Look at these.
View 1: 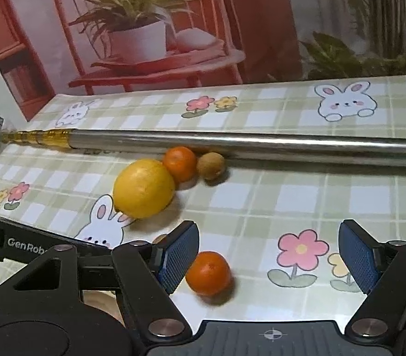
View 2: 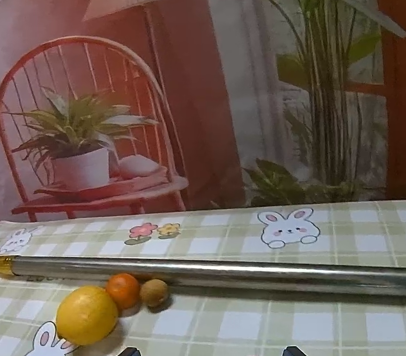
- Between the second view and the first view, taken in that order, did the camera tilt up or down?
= down
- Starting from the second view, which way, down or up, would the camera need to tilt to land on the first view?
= down
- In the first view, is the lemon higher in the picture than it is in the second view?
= yes
